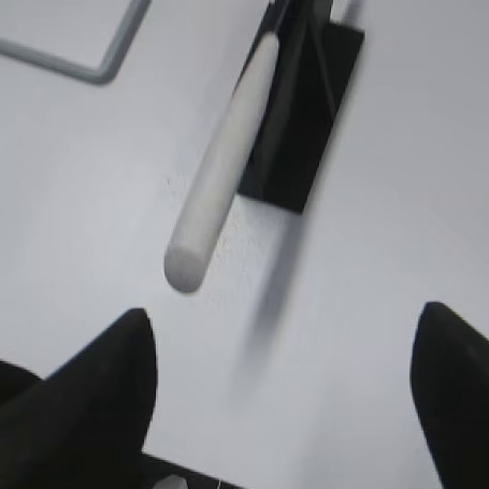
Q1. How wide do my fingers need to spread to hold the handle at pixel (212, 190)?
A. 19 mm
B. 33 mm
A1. A

